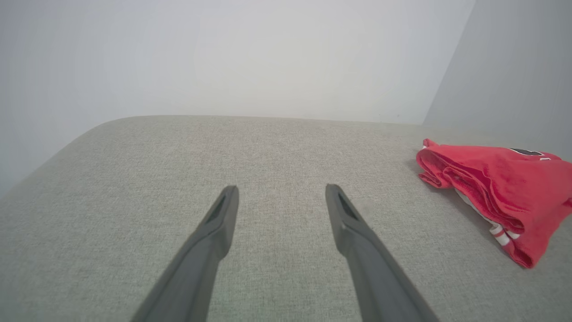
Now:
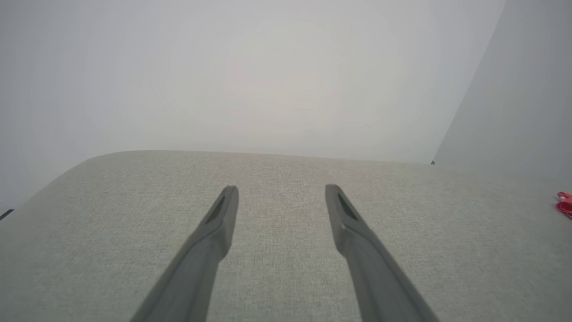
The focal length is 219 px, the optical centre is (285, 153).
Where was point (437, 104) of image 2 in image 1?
[424, 70]
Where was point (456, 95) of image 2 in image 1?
[443, 60]
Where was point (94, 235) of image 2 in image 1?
[122, 173]
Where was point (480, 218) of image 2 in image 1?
hidden
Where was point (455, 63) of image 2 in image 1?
[441, 29]
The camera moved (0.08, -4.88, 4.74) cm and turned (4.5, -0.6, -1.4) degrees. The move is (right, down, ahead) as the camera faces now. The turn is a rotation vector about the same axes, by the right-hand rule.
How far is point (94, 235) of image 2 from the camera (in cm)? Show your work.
Same point in image 1: (122, 173)
Lens distortion: too large to triangulate
Depth by eye ≈ 23.5 cm
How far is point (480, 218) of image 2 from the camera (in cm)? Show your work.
Same point in image 1: hidden, so can't triangulate
Depth by eye ≈ 29.9 cm
